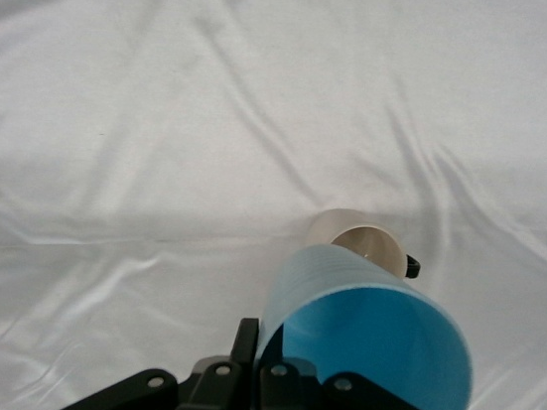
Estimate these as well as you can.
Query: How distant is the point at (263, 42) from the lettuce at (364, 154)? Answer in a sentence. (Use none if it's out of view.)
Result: none
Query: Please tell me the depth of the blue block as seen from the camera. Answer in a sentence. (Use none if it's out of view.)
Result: none
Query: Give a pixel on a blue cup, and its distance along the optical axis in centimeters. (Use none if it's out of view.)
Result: (371, 346), 19.1cm
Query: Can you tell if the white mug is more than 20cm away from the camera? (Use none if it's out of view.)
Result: yep
